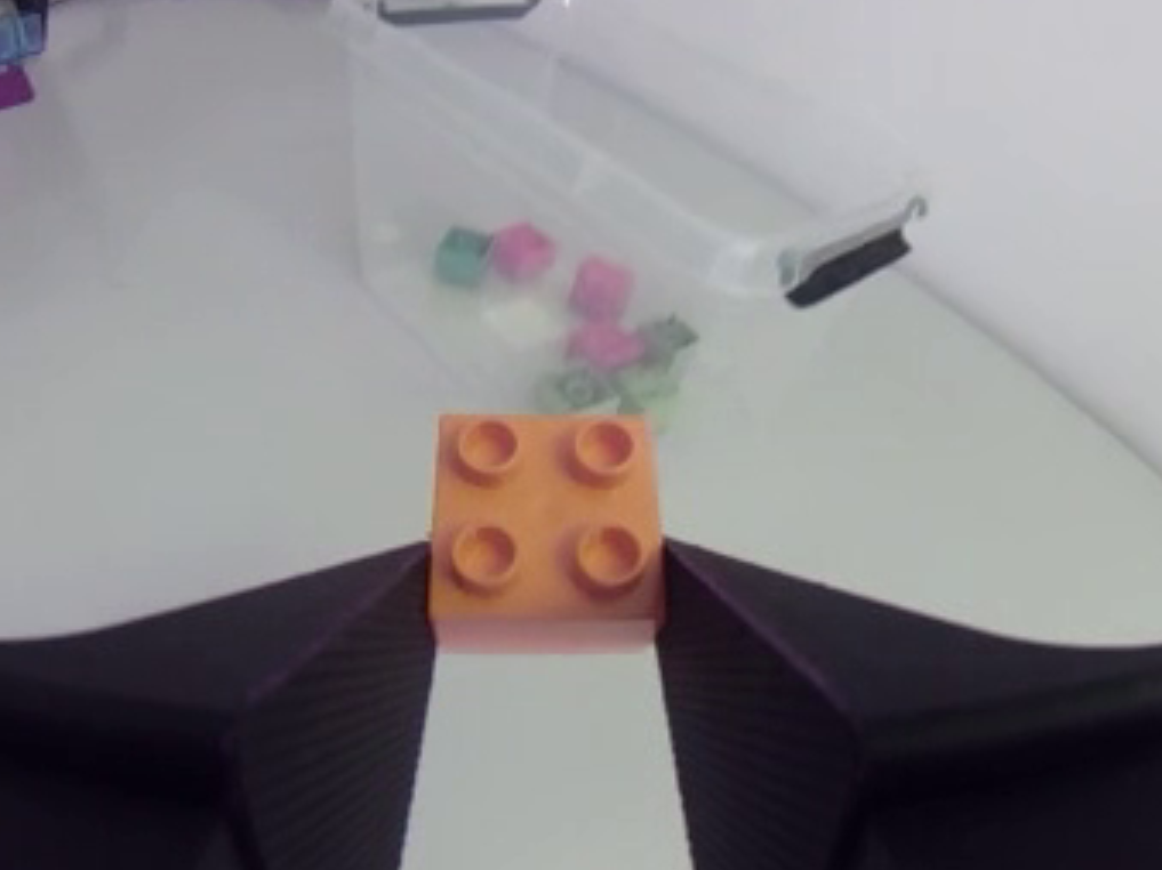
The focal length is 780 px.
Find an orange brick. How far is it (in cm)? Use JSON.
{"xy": [546, 542], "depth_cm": 10.2}
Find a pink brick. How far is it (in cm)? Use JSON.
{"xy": [526, 251], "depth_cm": 32.6}
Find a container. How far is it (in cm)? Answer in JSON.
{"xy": [615, 244], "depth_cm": 28.0}
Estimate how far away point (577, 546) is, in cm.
10.0
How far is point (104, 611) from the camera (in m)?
0.273
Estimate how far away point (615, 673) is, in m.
0.306
